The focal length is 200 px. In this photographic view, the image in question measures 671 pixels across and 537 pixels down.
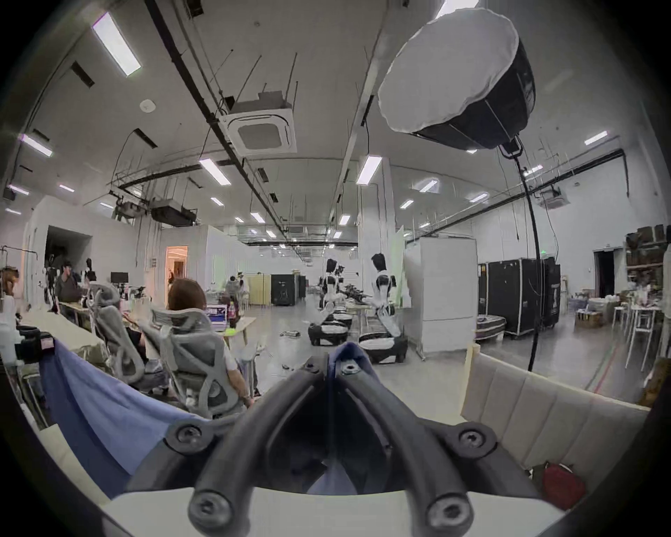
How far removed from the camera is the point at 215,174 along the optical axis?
3.418 metres

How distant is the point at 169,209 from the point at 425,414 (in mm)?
7349

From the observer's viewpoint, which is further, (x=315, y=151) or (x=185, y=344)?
(x=315, y=151)

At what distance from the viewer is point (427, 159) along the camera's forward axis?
5386mm

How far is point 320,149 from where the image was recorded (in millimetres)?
5147

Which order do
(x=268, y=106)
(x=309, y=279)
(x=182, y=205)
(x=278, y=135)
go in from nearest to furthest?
(x=268, y=106), (x=278, y=135), (x=182, y=205), (x=309, y=279)

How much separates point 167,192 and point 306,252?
606.5 centimetres

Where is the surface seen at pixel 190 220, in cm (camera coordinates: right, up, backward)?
(-505.8, 169.1, -559.1)

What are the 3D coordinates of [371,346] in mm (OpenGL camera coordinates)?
(473, -1041, -2489)

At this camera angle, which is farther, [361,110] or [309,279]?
[309,279]

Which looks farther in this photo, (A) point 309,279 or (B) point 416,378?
(A) point 309,279

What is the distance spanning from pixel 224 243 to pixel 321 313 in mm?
5386

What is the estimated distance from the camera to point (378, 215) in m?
5.734

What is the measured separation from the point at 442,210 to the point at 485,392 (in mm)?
7775

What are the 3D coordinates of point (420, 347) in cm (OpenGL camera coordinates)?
(126.4, -118.1, -265.7)

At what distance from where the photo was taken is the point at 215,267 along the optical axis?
6.190 metres

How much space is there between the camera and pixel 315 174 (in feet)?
20.904

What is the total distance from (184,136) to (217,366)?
230.70 inches

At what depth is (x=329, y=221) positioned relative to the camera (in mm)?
8350

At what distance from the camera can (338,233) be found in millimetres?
8128

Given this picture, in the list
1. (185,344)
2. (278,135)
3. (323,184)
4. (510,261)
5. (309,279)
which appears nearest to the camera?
(185,344)

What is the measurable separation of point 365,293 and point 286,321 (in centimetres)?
333.6

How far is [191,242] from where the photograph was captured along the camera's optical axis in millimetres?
5616
